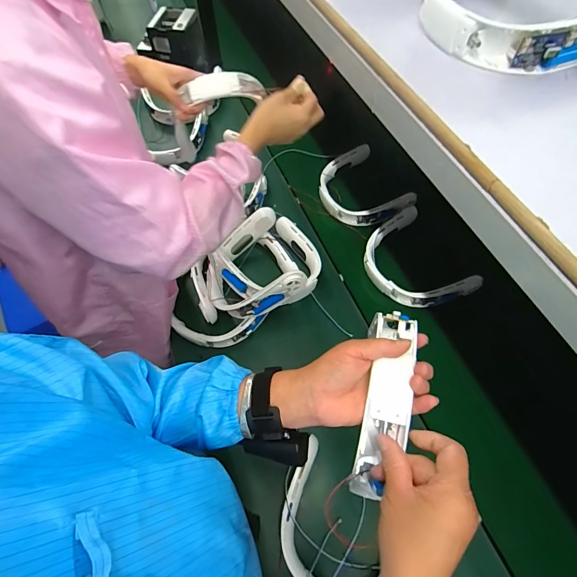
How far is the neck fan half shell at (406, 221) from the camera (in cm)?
82.0
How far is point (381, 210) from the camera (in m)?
0.90
